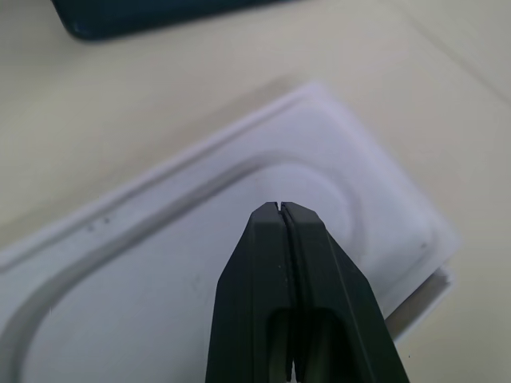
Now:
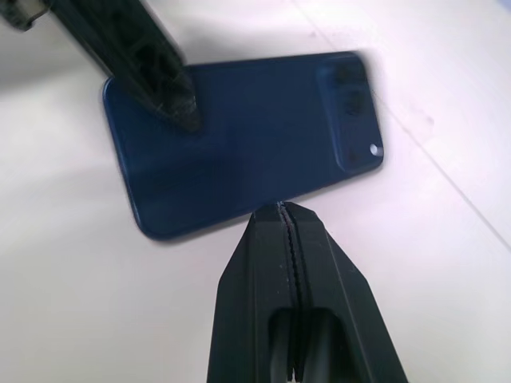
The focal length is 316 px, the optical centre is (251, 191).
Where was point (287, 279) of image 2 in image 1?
on the gripper
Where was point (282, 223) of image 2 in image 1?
on the gripper
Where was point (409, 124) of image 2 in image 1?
out of view
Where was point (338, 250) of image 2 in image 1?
on the gripper
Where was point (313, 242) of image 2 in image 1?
on the gripper
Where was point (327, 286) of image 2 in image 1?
on the gripper
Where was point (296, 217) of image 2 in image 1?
on the gripper
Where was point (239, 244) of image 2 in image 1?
on the gripper
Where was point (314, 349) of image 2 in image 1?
on the gripper
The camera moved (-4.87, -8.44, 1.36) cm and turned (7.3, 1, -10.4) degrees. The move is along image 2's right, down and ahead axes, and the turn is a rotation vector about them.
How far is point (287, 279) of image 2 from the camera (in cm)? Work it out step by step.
Match in image 1: it moves with the camera, so can't triangulate
Estimated depth ≈ 6.2 cm
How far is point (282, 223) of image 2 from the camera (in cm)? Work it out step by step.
Match in image 1: it moves with the camera, so can't triangulate
Estimated depth ≈ 7.8 cm
